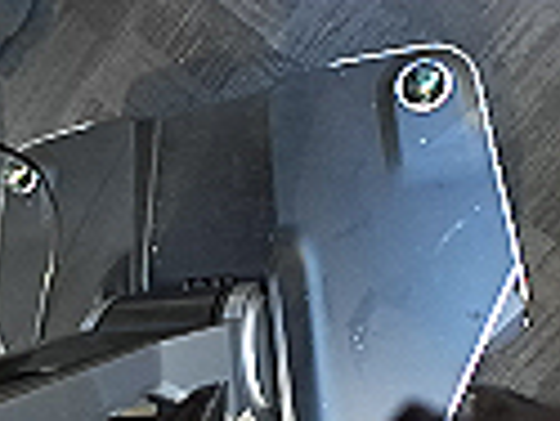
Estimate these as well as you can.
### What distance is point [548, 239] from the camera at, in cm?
63 cm

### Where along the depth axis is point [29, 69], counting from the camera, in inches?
37 in

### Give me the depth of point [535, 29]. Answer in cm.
65 cm

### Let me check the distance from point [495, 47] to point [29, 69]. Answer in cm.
100 cm

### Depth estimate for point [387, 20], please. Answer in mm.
714 mm

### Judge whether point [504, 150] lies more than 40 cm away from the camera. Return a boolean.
True

